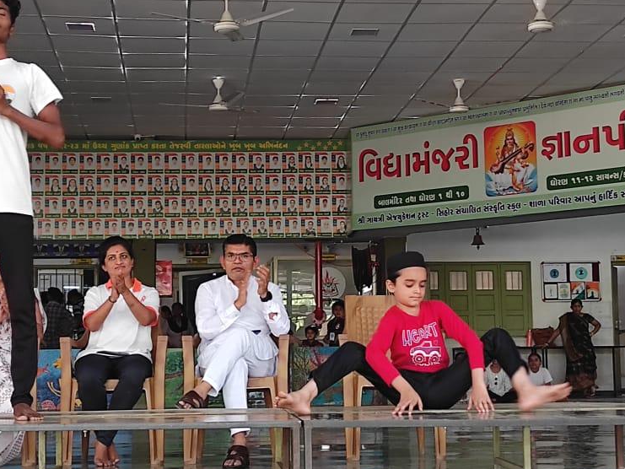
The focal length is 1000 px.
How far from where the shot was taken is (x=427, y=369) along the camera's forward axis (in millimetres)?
4176

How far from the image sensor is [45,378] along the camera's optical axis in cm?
855

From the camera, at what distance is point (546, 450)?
5.89 meters

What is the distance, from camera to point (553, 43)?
8488mm

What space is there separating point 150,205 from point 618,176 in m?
5.16

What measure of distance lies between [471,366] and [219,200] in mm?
7797

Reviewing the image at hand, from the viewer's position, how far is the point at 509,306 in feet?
45.8

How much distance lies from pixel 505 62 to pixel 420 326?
17.5 feet

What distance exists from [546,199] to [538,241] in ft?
13.9

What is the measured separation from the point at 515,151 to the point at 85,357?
6.19 m

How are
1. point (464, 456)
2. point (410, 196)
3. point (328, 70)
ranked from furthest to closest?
point (410, 196), point (328, 70), point (464, 456)

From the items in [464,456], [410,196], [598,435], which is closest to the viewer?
[464,456]

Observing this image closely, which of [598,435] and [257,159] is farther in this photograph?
[257,159]

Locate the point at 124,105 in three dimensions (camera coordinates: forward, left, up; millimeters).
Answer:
(10144, 1925, 1316)

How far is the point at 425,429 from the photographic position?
656cm

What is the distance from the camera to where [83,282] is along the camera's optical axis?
14.6m

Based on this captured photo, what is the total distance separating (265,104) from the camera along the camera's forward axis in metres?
10.2

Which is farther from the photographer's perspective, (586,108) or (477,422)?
(586,108)

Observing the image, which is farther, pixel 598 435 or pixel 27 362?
pixel 598 435

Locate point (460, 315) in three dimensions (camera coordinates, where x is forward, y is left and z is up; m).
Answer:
(13.86, -2.04, -1.12)

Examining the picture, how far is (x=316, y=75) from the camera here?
363 inches

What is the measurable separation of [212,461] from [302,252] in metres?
9.30

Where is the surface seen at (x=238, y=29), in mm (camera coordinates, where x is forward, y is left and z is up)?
(7181, 536, 1482)
